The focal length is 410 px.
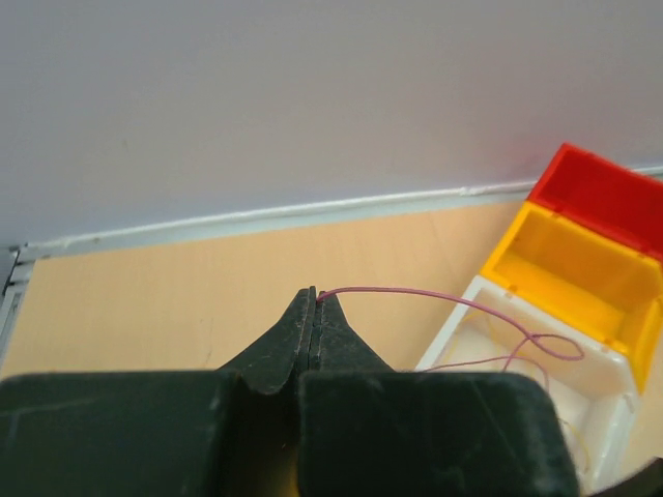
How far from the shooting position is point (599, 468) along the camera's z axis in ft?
1.076

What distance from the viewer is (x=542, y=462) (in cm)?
3.0

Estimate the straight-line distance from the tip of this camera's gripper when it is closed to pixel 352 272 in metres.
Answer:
0.337

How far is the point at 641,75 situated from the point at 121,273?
2.116 feet

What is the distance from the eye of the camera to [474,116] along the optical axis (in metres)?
0.468

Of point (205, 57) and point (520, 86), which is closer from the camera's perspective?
point (205, 57)

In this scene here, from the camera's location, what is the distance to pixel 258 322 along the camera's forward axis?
450mm

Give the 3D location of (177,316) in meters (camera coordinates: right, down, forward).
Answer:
(-0.177, 0.070, 0.455)

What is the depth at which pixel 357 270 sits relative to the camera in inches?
19.18

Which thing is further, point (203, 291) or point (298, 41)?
point (203, 291)

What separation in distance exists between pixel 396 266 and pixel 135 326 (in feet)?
1.004

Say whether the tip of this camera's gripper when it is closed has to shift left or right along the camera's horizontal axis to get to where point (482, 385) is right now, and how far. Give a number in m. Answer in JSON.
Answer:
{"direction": "right", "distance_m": 0.018}

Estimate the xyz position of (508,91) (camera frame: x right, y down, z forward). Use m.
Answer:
(0.192, -0.180, 0.445)

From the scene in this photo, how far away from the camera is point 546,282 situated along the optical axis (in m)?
0.473

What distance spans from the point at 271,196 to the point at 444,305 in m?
0.256

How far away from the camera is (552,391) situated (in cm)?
40.2

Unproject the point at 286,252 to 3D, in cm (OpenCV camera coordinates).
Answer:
(-6.0, -0.3, 50.3)

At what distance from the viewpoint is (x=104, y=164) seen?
0.449 meters

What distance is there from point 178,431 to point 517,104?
1.700 ft

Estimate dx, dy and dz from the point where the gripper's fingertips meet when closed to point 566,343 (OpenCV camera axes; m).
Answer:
(0.217, 0.065, 0.217)

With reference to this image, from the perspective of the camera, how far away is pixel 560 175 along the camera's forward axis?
1.665 feet

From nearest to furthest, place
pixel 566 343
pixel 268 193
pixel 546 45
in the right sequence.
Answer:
pixel 566 343, pixel 546 45, pixel 268 193

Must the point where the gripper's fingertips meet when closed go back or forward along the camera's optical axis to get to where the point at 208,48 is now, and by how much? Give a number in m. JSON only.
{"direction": "forward", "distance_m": 0.212}

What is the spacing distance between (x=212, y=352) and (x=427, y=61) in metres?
0.372

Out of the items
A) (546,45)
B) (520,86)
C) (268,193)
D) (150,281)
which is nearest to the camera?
(546,45)

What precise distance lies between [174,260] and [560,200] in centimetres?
50.2

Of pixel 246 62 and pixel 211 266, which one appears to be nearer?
pixel 246 62
